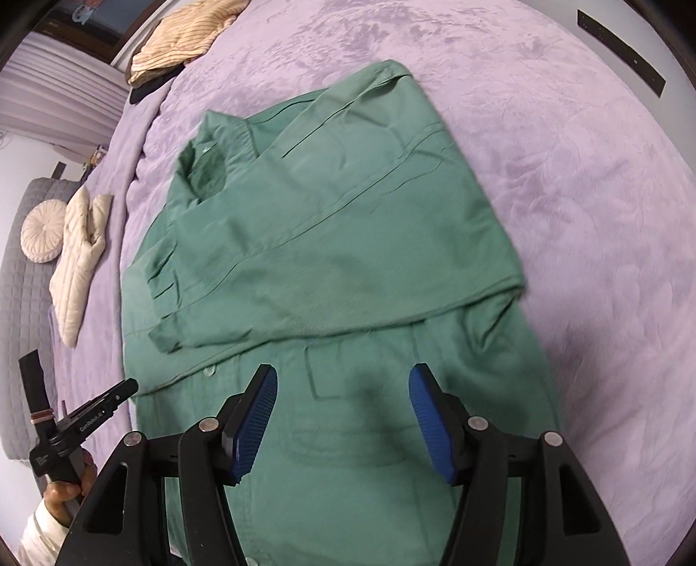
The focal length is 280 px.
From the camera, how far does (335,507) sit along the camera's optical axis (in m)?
0.145

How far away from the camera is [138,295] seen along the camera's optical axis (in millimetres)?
313

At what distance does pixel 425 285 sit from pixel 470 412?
0.080 m

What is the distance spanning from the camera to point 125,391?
0.216 m

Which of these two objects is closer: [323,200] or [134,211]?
[323,200]

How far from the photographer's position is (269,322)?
0.208 metres

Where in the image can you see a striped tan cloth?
(187, 35)

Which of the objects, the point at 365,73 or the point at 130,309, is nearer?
the point at 365,73

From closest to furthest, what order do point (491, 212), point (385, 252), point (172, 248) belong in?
point (491, 212) → point (385, 252) → point (172, 248)

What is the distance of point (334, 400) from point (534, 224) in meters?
0.170

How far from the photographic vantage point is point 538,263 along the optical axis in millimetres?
130

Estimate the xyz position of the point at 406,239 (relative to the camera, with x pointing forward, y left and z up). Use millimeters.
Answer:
(167, -36, 27)

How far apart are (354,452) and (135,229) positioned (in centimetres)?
49.8

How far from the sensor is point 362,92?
0.609 feet

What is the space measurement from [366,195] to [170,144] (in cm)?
48.4

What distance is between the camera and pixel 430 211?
0.160 meters

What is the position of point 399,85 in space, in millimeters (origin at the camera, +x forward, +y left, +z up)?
(175, -41, 158)

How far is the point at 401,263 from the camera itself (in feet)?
0.546
